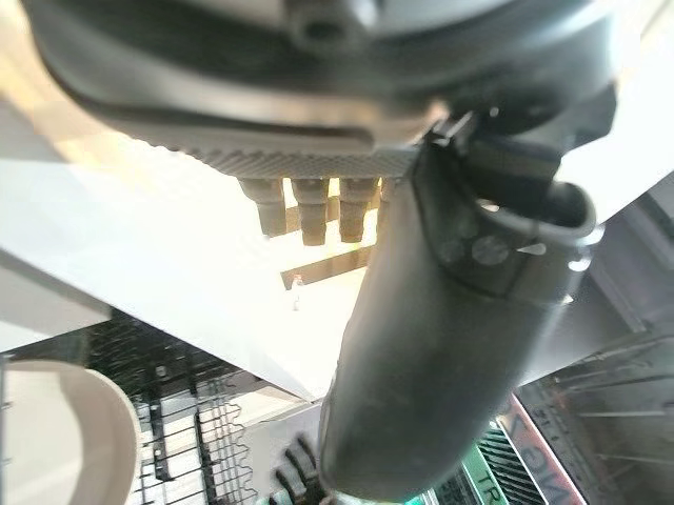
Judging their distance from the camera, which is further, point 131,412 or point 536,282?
point 131,412

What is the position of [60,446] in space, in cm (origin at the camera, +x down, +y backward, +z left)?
(17.2, -30.3, 27.7)

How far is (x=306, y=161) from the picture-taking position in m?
0.072

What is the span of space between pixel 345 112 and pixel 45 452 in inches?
16.56

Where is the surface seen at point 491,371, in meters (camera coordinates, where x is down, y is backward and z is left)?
(0.022, -0.066, -0.028)

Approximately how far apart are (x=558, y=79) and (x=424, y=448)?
0.083 metres

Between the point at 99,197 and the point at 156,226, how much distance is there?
29 mm

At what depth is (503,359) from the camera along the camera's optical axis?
64 mm

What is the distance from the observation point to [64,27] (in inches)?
1.67

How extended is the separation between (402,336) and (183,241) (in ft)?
0.470

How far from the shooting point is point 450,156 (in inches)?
2.21

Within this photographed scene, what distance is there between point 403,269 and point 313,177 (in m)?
0.038

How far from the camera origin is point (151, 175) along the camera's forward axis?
13.6 centimetres

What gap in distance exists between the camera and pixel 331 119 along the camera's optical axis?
0.054 m

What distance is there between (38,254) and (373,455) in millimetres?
152

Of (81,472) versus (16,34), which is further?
(81,472)

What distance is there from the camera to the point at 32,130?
0.087 m

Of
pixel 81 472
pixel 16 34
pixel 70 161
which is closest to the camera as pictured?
pixel 16 34

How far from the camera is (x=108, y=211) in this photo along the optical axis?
124 mm

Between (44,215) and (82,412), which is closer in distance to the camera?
(44,215)

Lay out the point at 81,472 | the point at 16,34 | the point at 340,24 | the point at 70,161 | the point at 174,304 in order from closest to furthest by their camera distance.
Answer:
the point at 340,24 → the point at 16,34 → the point at 70,161 → the point at 174,304 → the point at 81,472

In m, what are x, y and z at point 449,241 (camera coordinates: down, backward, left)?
(-0.004, -0.056, -0.017)

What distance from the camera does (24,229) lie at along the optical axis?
0.118 m
